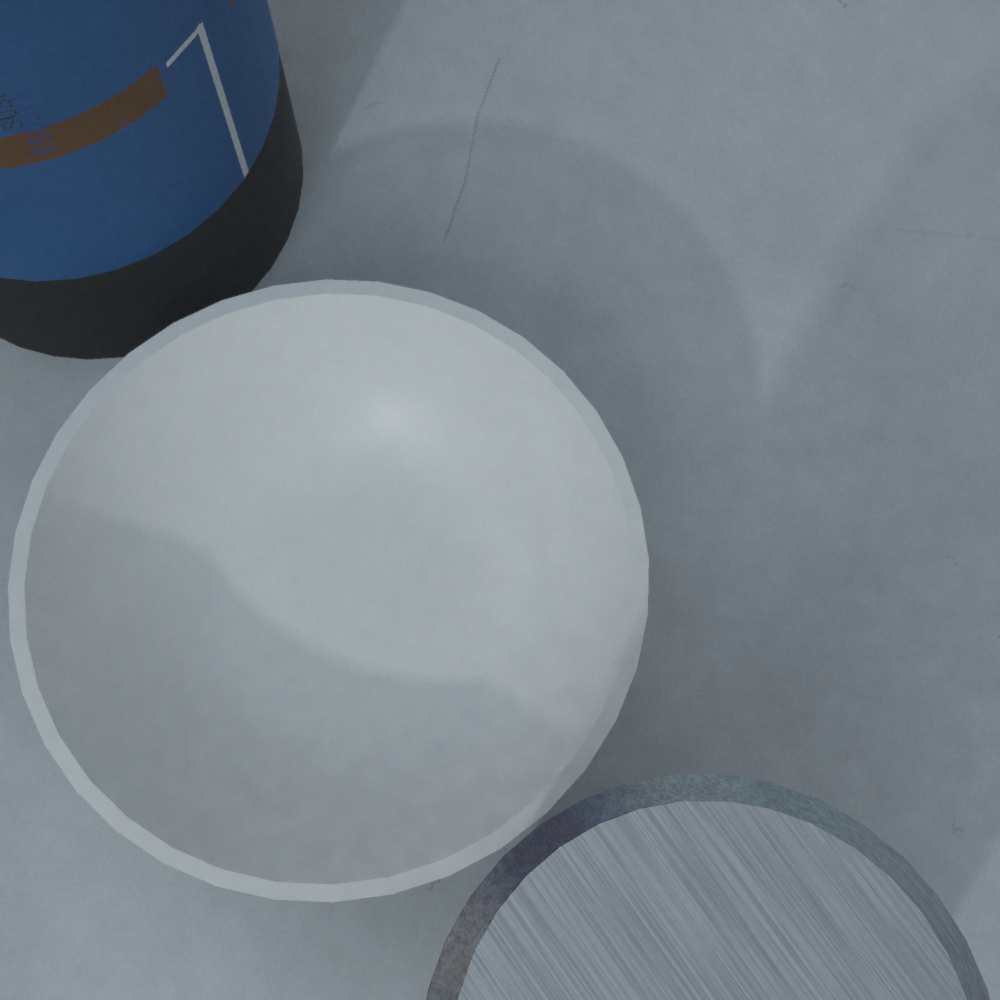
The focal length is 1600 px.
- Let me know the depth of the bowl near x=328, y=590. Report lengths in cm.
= 32.5
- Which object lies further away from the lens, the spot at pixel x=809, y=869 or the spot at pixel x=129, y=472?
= spot at pixel x=129, y=472
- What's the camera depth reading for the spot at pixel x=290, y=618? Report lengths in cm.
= 32.4
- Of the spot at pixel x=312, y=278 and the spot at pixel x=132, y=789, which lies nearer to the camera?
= spot at pixel x=132, y=789
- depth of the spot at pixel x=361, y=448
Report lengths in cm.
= 33.3
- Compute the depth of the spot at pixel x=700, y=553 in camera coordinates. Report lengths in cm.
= 33.2
